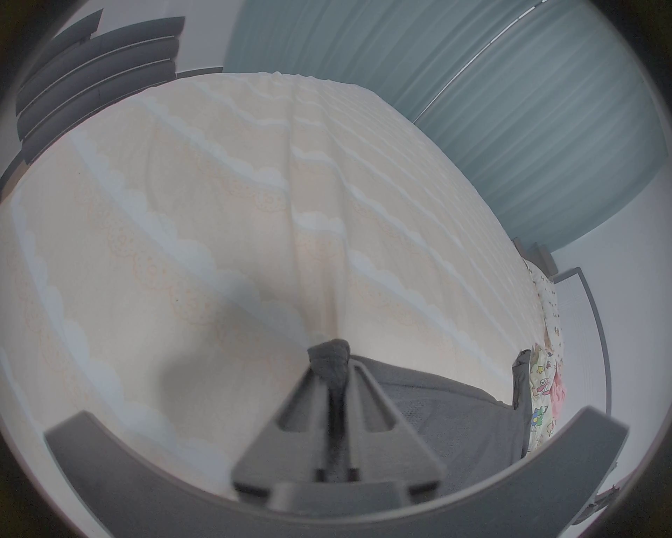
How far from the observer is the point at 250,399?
0.219 feet

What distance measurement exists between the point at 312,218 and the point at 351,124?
26.6cm

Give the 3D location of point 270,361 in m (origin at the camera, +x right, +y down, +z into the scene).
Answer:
(-0.031, 0.044, 0.079)

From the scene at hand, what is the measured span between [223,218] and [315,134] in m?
0.17

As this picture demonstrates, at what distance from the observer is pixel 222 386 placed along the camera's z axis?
63mm

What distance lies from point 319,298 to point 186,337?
2.82 inches

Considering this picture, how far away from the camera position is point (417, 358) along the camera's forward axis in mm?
122

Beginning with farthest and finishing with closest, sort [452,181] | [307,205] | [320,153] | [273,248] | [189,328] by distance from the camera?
[452,181] → [320,153] → [307,205] → [273,248] → [189,328]

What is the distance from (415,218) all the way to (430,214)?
5.2 centimetres

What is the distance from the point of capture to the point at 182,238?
0.260ft

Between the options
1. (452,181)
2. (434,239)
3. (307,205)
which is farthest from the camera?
(452,181)

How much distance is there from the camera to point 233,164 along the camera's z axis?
113mm

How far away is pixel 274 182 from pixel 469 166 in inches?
57.67

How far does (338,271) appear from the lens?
4.74 inches

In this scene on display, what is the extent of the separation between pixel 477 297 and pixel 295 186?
0.892ft

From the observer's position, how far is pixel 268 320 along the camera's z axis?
8.7 cm

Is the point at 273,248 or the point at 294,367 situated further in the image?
the point at 273,248

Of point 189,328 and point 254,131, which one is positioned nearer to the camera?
point 189,328

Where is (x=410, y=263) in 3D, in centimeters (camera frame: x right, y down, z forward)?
(7.1, -0.6, 16.4)

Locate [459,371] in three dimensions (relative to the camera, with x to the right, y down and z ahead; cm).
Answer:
(12.0, 9.8, 14.0)

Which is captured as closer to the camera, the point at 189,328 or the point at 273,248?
the point at 189,328

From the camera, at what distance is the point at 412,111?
0.88 m

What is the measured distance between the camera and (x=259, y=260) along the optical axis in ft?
0.32
